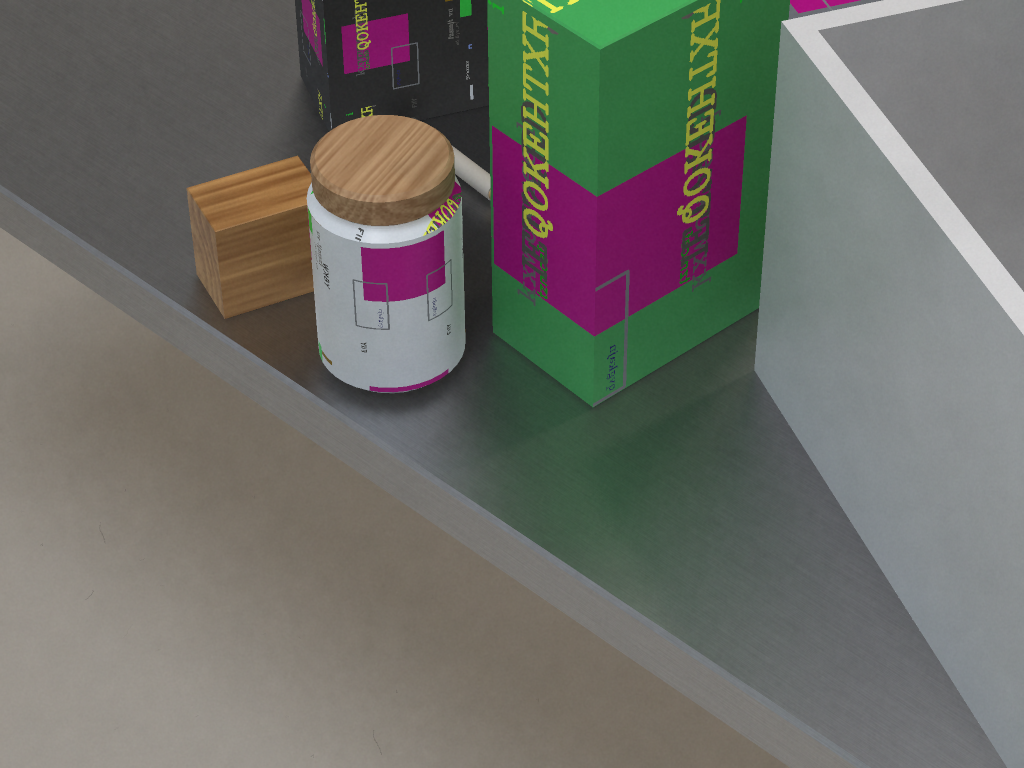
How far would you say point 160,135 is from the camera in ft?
3.730

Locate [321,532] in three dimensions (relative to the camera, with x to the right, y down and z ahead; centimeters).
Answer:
(-14.1, 11.0, 182.5)

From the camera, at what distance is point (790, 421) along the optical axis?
3.233ft

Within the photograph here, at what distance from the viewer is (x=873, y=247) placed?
0.865 m

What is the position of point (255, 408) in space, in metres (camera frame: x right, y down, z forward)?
(-0.201, 0.019, 1.927)

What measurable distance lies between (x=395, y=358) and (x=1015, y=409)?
0.941ft

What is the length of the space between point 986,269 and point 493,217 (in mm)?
255

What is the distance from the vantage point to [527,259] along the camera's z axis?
3.224 ft

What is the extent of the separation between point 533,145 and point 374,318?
3.72 inches

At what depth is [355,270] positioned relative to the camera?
3.134 ft

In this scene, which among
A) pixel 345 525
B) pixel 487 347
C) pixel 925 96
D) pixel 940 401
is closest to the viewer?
pixel 940 401

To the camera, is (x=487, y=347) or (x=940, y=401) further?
(x=487, y=347)

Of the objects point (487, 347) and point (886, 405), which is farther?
point (487, 347)

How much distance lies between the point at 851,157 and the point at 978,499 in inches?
5.11

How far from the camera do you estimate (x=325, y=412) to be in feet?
3.280

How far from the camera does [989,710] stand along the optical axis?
0.860 meters

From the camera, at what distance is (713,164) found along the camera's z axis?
0.964m

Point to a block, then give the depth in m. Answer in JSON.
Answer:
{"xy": [253, 236], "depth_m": 1.018}
